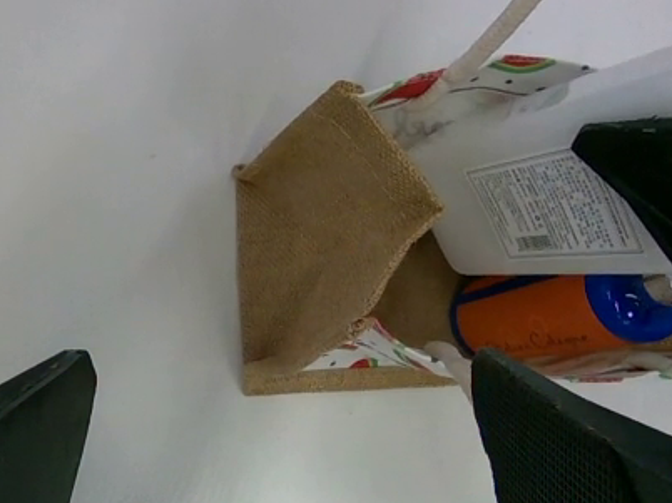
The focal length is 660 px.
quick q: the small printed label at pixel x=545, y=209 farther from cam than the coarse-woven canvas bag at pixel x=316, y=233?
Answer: No.
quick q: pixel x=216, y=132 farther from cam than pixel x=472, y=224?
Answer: Yes.
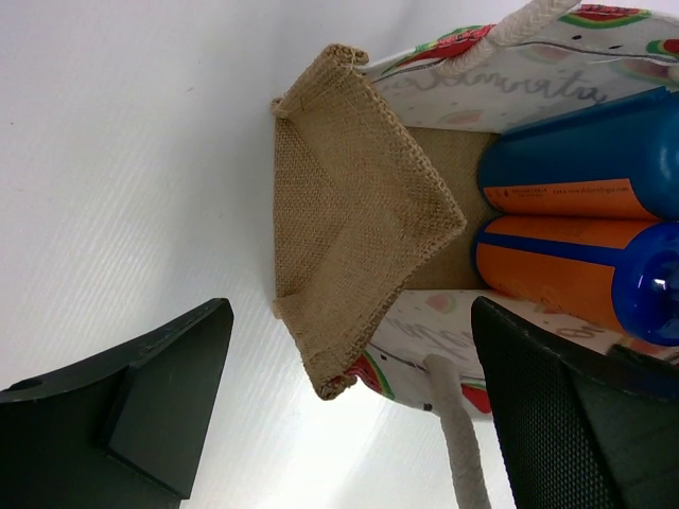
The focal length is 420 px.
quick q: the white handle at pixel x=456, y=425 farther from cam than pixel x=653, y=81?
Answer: No.
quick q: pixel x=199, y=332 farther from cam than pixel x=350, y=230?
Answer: No.
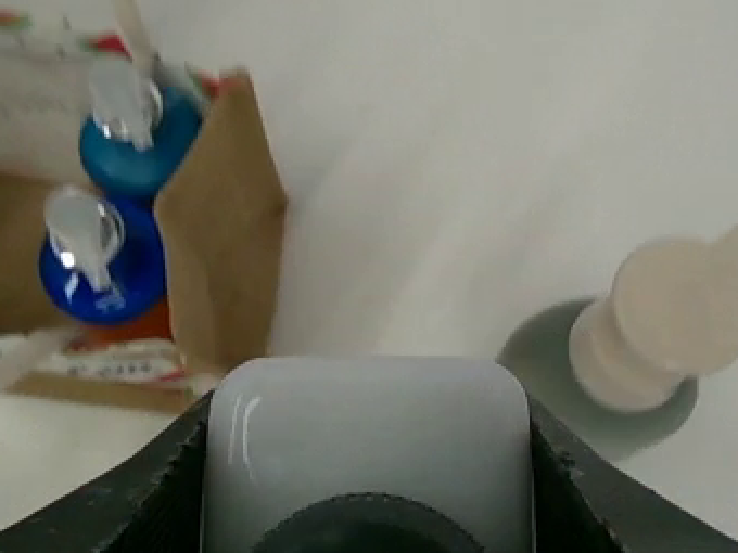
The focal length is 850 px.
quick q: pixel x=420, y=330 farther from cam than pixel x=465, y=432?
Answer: Yes.
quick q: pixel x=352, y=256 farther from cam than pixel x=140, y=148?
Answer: Yes.
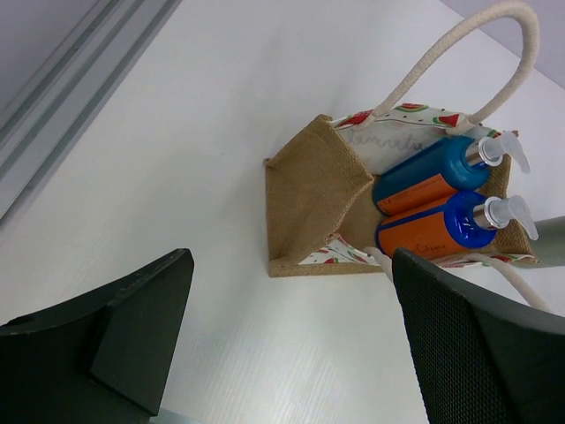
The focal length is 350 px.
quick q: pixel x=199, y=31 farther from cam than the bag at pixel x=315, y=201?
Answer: Yes.
